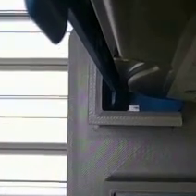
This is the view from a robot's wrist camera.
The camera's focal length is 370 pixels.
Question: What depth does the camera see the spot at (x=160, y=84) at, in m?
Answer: 0.108 meters

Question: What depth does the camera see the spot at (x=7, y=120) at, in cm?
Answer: 17.8 centimeters

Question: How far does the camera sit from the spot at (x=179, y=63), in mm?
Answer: 79 millimeters

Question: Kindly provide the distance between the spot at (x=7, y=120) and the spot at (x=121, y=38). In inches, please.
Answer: 5.0 inches

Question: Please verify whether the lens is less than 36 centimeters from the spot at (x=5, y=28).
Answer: yes

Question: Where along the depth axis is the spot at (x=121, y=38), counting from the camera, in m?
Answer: 0.063 meters

